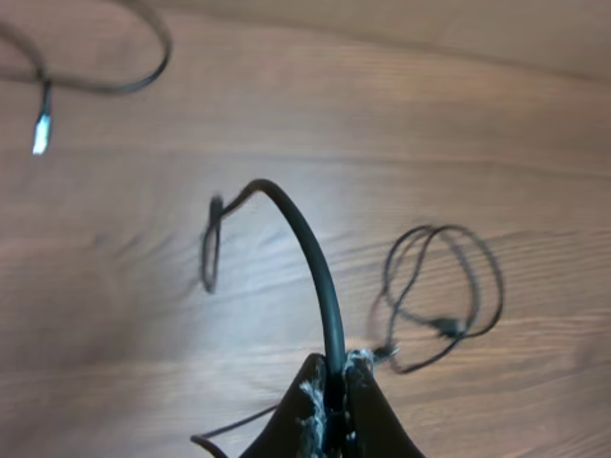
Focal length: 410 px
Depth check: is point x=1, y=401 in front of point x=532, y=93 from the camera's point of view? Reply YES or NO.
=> YES
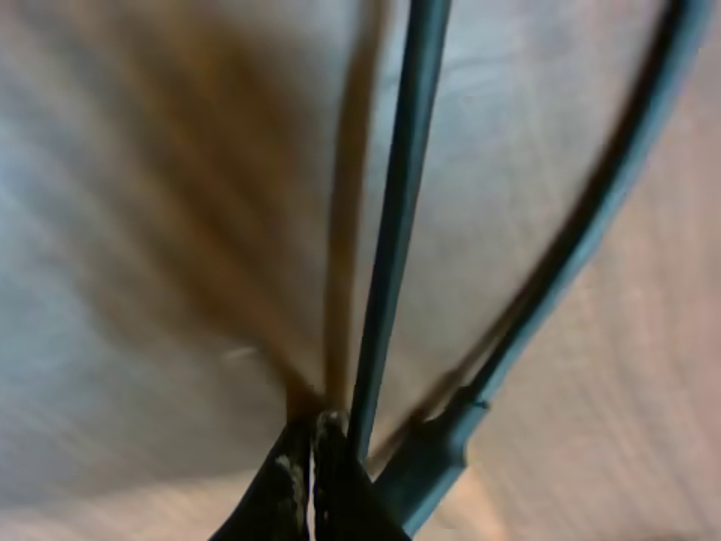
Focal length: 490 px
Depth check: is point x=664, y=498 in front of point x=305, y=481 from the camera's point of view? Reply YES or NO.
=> NO
